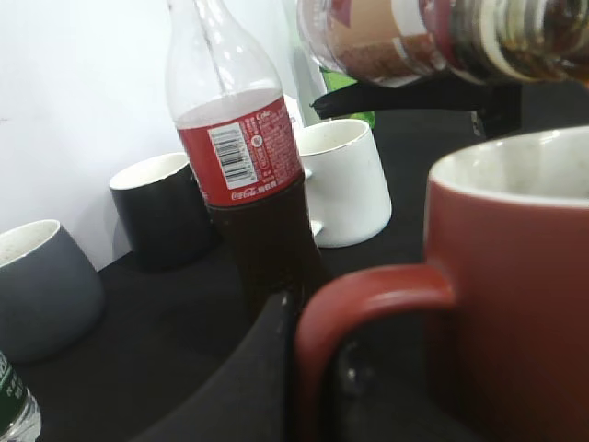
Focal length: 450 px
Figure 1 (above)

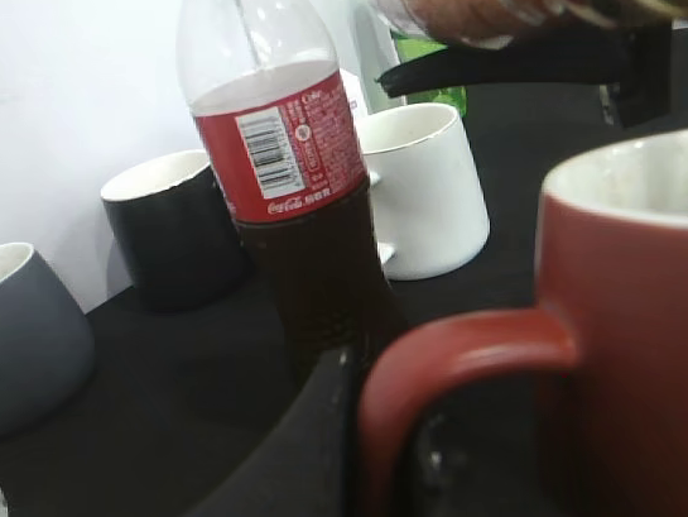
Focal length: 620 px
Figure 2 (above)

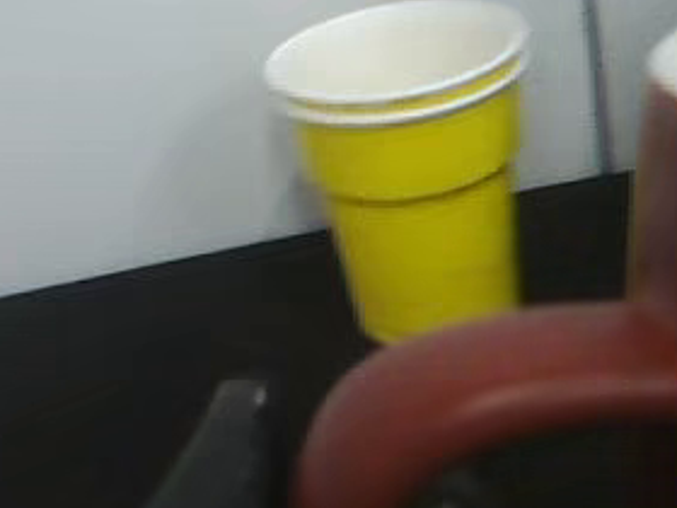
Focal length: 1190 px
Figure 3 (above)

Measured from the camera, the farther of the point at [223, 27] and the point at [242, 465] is the point at [223, 27].
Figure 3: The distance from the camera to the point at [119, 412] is 0.339 meters.
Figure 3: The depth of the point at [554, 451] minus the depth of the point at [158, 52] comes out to -0.093 meters.
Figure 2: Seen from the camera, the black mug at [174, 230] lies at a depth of 0.410 meters.
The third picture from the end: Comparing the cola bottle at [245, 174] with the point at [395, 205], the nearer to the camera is the cola bottle at [245, 174].
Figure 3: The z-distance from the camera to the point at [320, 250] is 0.402 meters.
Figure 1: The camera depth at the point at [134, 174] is 0.466 meters.
